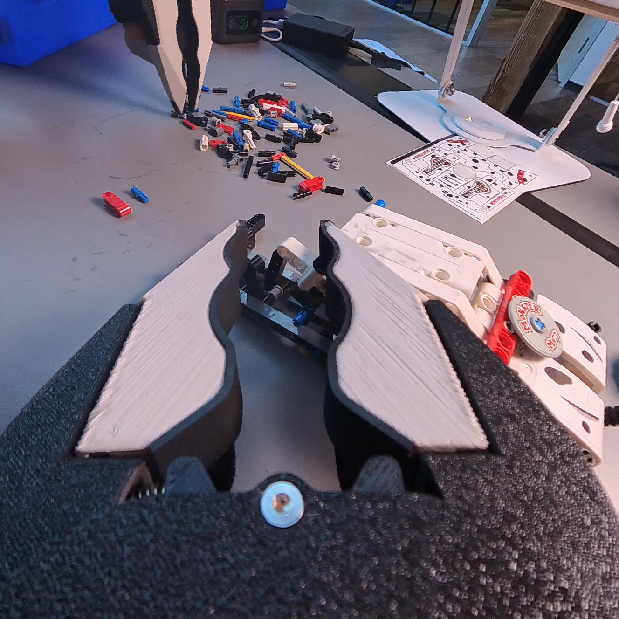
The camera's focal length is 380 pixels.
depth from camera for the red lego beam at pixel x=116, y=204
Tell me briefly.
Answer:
That's 0.241 m.
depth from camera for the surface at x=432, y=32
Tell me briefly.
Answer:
That's 3.537 m.
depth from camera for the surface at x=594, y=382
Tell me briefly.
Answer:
That's 0.154 m.
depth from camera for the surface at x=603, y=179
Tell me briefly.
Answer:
That's 0.428 m.
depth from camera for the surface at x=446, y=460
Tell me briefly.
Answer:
That's 0.067 m.
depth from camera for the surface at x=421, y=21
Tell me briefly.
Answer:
That's 3.748 m.
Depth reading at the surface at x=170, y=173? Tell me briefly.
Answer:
Approximately 0.286 m.
